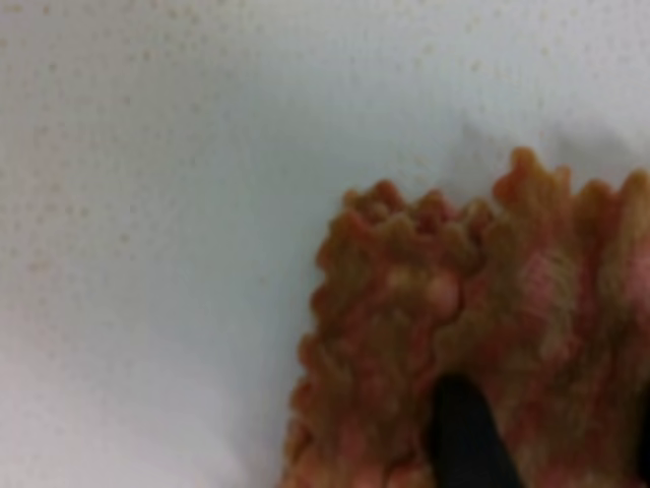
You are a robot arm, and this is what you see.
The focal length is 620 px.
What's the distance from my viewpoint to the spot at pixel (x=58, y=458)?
0.14 metres
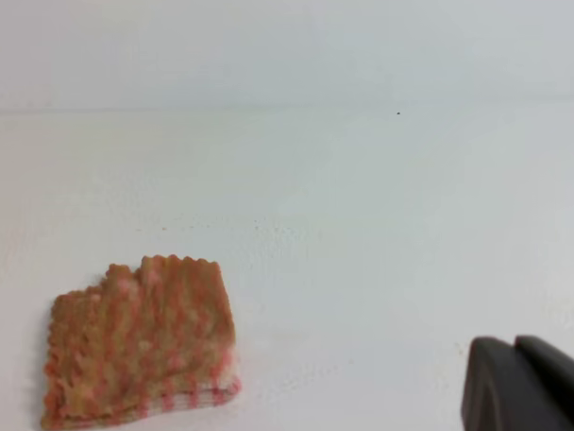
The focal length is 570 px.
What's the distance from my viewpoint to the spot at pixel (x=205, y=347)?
0.32 metres
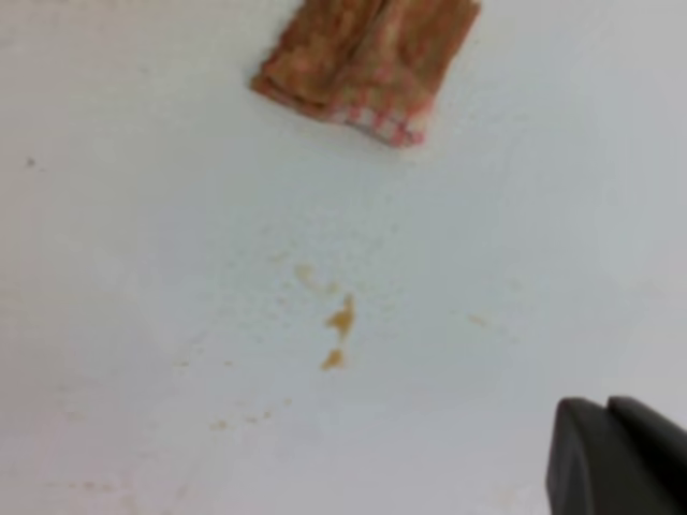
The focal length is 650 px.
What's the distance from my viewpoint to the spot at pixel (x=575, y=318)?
0.32 metres
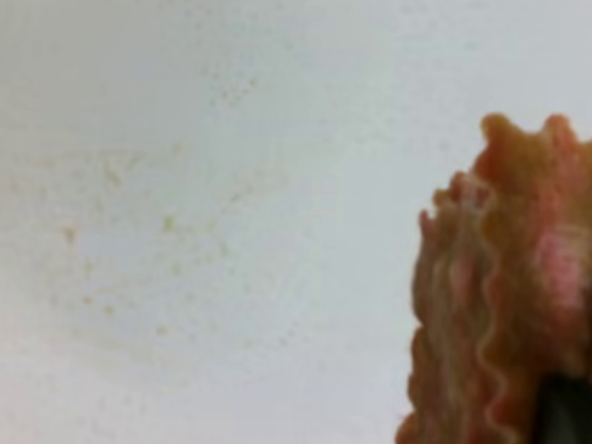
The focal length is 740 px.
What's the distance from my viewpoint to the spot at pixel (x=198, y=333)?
0.28 metres
